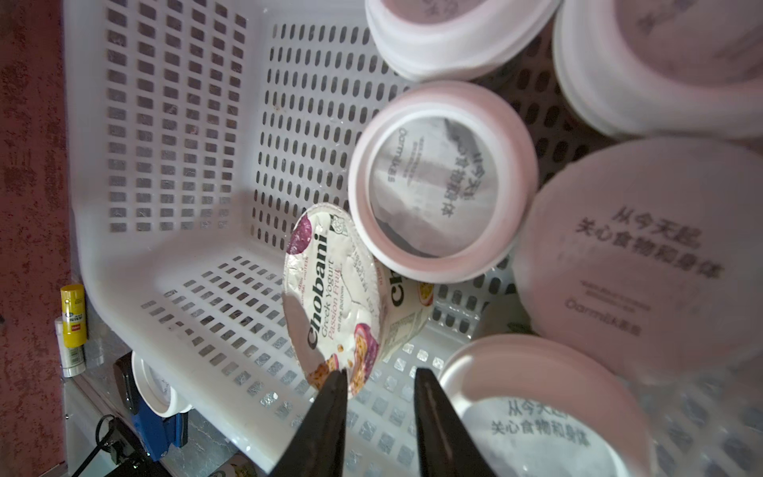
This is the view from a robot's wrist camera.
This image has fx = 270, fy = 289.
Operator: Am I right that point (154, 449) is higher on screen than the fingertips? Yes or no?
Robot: No
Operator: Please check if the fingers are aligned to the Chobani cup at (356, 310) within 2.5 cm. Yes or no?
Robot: Yes
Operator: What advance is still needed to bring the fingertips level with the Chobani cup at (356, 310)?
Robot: 3.5 cm
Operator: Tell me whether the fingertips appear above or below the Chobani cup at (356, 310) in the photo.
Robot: Below
